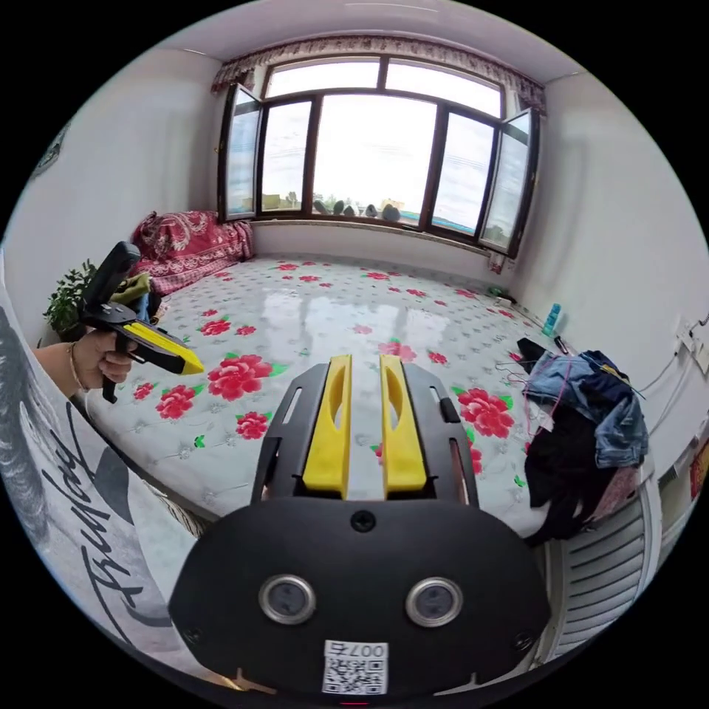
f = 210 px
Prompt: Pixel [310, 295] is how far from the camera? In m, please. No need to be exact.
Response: About 1.05 meters from the camera.

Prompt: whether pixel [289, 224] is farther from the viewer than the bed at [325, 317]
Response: yes

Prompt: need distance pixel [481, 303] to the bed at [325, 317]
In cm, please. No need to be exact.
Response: Close to 117 centimeters.

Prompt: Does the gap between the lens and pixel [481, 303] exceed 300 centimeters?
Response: no

